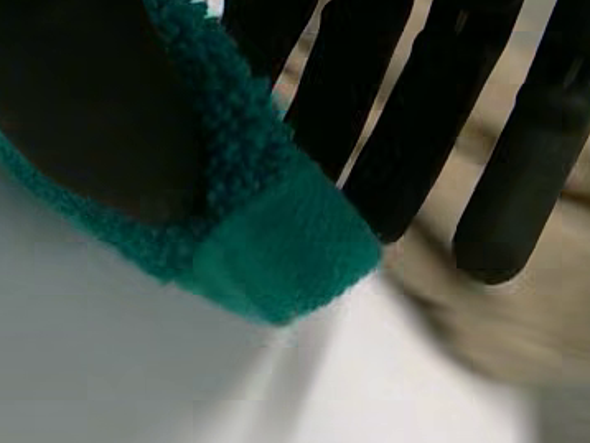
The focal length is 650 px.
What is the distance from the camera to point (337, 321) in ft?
0.79

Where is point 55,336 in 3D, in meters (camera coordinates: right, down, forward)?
(-0.058, 0.028, 0.155)

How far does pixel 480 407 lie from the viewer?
0.901 feet

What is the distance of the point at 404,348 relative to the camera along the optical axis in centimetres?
26.3

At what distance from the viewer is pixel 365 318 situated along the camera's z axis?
0.25 m

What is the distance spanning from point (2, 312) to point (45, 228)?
2.7 cm

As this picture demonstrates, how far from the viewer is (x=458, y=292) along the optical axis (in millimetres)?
254

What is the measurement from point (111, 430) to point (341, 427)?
0.280ft

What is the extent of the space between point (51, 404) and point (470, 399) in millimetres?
187

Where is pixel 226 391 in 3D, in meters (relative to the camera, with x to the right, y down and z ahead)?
(-0.020, 0.049, 0.184)

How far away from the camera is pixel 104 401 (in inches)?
6.13

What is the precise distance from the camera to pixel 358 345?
0.24 meters

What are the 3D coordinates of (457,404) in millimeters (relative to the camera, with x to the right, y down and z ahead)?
(68, 77, 268)

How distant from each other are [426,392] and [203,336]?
4.33 inches

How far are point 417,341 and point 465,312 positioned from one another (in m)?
0.03

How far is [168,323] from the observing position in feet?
0.60

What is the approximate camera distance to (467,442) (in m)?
0.26
